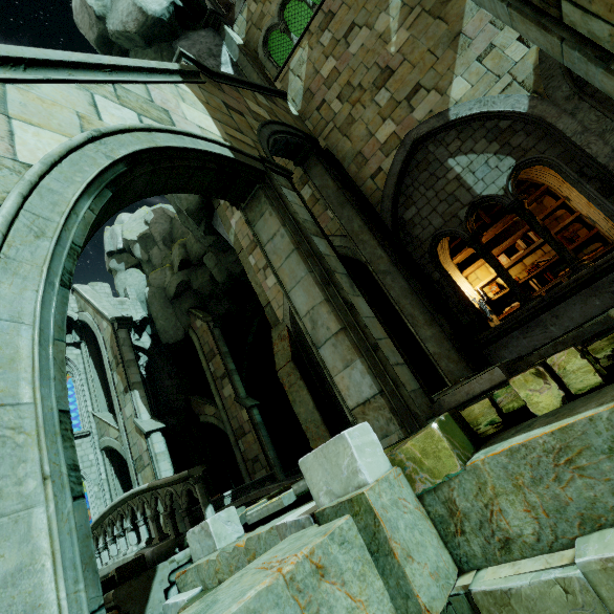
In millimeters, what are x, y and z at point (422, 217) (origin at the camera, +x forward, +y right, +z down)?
(7924, 2718, -2092)

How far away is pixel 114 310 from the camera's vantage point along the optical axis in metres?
19.2

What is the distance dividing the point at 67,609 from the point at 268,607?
34.5 inches

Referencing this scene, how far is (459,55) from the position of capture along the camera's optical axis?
7.48m

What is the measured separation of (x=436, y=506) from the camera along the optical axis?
2.46 metres

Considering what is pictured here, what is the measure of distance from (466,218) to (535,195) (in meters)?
3.74

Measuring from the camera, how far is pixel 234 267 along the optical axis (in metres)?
19.8

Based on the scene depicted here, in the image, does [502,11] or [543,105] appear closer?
[502,11]

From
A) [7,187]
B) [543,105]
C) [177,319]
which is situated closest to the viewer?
[7,187]

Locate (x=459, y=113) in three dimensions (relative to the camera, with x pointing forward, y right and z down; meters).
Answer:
(7.36, 3.30, -4.18)

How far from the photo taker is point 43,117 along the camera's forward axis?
9.42 ft

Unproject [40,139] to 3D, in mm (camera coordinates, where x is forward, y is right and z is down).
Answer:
(2685, -2115, -1320)

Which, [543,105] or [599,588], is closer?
[599,588]

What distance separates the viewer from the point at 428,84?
26.0ft

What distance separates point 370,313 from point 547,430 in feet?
9.09

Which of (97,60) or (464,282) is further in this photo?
(464,282)

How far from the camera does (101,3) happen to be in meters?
12.3

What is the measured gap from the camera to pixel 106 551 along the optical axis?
8.99m

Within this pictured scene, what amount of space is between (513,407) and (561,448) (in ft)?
2.44

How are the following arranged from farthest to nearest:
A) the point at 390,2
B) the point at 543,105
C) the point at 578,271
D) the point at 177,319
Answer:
the point at 177,319 → the point at 390,2 → the point at 543,105 → the point at 578,271

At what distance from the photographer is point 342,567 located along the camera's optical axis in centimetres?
200

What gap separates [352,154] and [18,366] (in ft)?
30.1

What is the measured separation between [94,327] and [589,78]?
2226 centimetres
